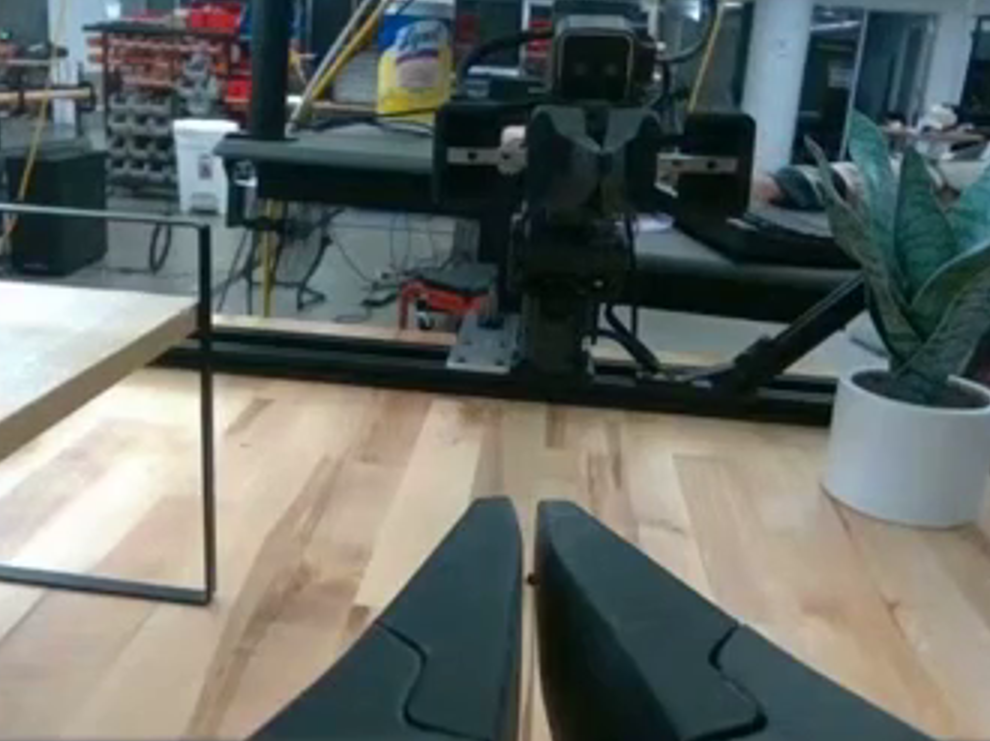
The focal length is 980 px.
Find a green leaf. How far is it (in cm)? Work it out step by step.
Position in the image: (922, 241)
Opposite edges: (925, 163), (925, 283)
Size in pixels = 283 - 163 = 120 px
Actual size: about 7.0 cm
Depth = focal length * actual size / size in pixels = 980 * 7.0 / 120 = 57.2 cm
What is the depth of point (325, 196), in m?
1.075
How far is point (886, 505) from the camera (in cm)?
58.1
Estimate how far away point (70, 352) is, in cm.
33.5
